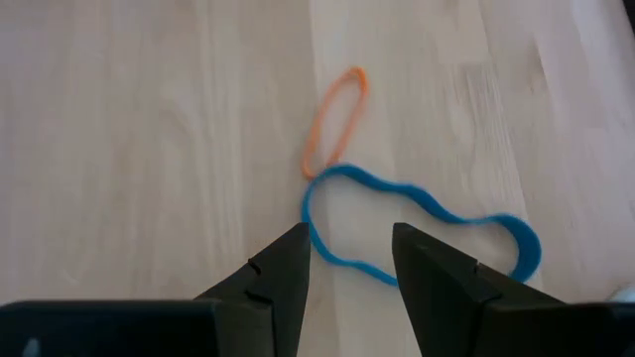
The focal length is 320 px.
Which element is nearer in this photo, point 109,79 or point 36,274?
point 36,274

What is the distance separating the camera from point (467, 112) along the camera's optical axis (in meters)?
0.224

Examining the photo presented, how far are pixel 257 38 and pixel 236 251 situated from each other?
132mm

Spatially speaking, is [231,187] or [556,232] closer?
[231,187]

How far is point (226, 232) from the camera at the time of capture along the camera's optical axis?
0.170 meters

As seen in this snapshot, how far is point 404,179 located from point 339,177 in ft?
0.137

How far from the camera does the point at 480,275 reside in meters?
0.068

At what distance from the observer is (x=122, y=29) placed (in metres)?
0.185

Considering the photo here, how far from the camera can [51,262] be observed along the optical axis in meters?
0.149

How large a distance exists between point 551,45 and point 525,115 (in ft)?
0.252

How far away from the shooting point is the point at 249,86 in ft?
0.633

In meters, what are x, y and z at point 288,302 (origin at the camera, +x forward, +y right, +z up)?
(0.070, -0.007, -0.027)

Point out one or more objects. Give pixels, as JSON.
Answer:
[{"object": "blue band", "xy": [428, 202]}, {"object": "thin orange band", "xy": [334, 119]}]

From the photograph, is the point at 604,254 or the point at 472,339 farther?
the point at 604,254

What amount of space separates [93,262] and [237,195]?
0.074m

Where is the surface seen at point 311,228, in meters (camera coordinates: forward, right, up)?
(0.179, -0.004, -0.027)

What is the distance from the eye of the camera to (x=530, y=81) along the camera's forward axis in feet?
0.801

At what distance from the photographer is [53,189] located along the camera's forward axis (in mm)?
157
